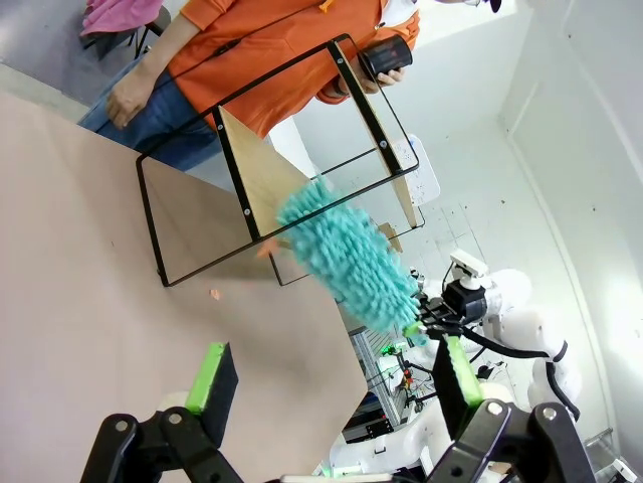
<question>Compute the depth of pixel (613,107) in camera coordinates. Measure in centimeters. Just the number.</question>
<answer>156.9</answer>
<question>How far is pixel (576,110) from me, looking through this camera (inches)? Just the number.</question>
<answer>79.1</answer>
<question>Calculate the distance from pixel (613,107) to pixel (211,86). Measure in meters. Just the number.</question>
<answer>2.247</answer>
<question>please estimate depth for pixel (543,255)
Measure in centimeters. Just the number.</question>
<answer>339.0</answer>
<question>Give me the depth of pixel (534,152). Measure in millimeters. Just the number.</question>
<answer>3047</answer>
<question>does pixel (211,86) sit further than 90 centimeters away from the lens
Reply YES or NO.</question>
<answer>NO</answer>
